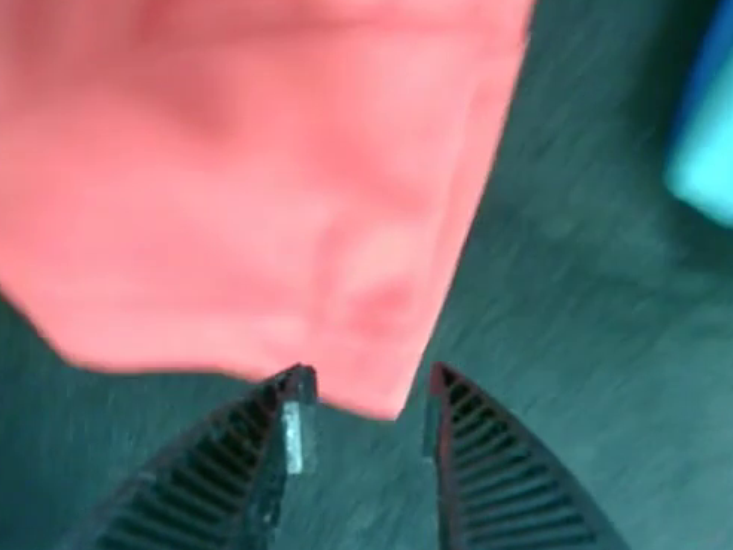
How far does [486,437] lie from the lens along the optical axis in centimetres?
10.6

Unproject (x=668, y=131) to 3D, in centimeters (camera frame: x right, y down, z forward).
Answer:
(8.0, -3.8, 18.0)

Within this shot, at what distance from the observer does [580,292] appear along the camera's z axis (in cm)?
19.2

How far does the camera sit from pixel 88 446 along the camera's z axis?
7.87 inches

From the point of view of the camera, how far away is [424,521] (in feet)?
0.694

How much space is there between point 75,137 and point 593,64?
135 mm

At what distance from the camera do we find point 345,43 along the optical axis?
0.562 ft

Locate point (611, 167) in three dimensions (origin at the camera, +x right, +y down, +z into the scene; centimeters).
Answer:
(6.6, -2.9, 18.1)

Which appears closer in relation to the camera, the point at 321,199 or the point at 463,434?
the point at 463,434

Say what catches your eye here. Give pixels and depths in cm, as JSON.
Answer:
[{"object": "red shirt", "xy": [241, 155], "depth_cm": 17.8}]

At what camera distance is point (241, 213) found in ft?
0.599

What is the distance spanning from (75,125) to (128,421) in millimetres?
85

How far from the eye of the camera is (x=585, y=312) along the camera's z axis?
194 millimetres

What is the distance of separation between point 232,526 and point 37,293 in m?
0.125

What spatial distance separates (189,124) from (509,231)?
9.0 cm

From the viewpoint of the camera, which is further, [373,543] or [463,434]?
[373,543]

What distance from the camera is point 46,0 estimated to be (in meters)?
0.166
